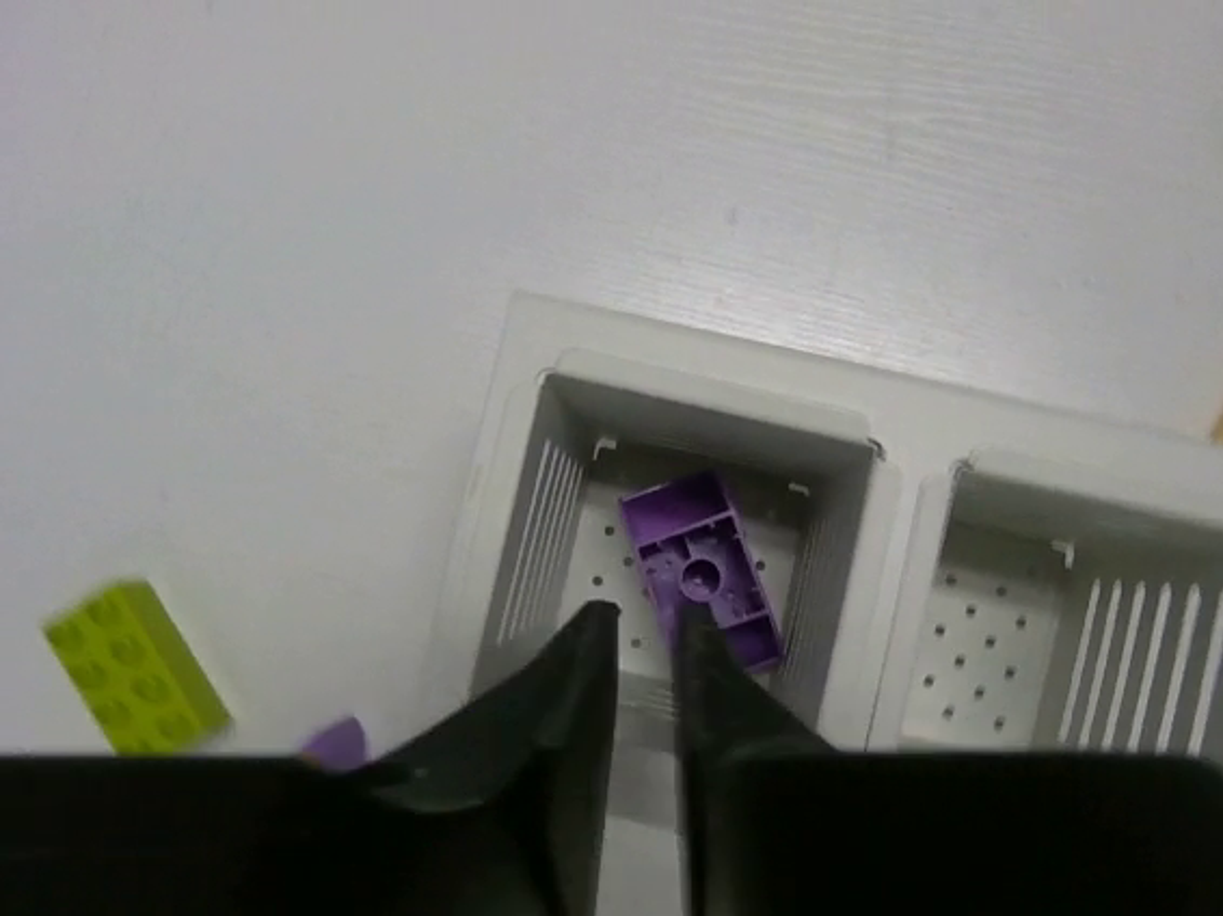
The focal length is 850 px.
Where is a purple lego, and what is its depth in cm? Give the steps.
Location: (683, 528)
Edge pixels: (651, 597), (754, 562)
Size in pixels = sqrt((754 - 651)^2 + (597 - 562)^2) = 109 px
True size: about 3.1 cm
Depth = focal length * true size / size in pixels = 850 * 3.1 / 109 = 24.2 cm
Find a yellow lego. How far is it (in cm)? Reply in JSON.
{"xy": [137, 675], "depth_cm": 29.4}
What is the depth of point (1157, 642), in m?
0.219
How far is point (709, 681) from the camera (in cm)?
10.5
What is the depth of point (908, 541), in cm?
18.0
